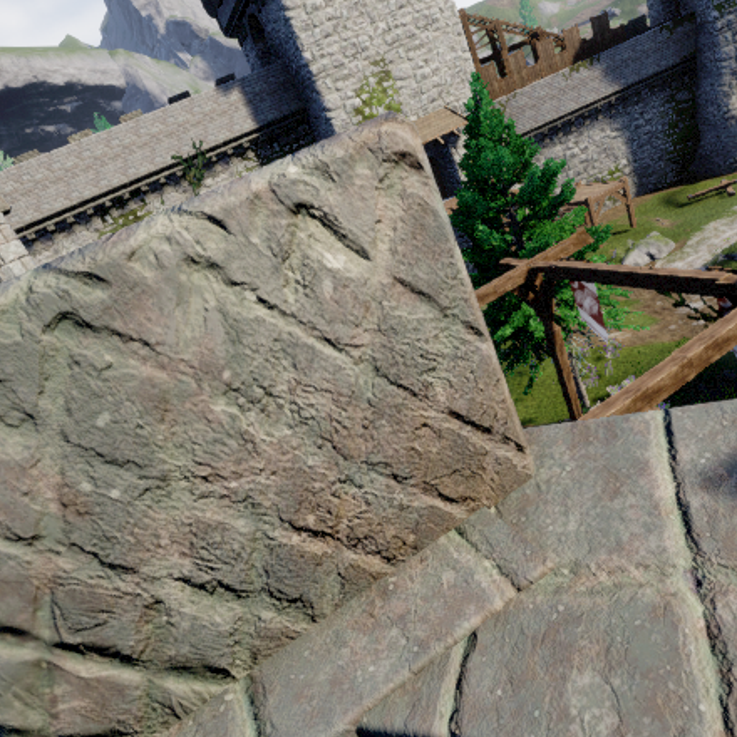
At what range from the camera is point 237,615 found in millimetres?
1235

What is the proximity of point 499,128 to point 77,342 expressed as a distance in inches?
631

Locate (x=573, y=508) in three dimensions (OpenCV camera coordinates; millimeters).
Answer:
(515, 350, 1327)

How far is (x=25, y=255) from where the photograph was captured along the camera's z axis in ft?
25.4

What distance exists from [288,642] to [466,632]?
17.4 inches

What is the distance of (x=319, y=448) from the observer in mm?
1215

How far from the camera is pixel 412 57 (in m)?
29.8

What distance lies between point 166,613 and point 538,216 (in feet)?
52.0

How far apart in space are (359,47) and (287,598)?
107ft

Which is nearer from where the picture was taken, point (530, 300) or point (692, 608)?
point (692, 608)

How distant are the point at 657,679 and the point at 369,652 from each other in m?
0.58

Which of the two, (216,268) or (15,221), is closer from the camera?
(216,268)

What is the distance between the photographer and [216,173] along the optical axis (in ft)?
99.1

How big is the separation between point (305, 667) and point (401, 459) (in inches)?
20.2

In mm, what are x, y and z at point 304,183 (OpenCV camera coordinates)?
(-127, -369, 1070)

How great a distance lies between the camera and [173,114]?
93.0 feet

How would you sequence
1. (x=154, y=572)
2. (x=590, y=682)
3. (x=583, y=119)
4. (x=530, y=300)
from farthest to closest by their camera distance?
1. (x=583, y=119)
2. (x=530, y=300)
3. (x=154, y=572)
4. (x=590, y=682)

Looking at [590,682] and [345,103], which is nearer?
[590,682]

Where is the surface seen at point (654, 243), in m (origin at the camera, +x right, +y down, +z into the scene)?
(15.82, -6.90, 29.10)

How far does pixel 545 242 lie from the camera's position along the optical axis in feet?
45.2

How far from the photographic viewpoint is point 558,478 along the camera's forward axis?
4.72ft

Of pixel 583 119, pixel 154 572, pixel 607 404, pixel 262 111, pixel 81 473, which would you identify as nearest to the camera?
pixel 81 473

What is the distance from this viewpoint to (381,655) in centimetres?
117
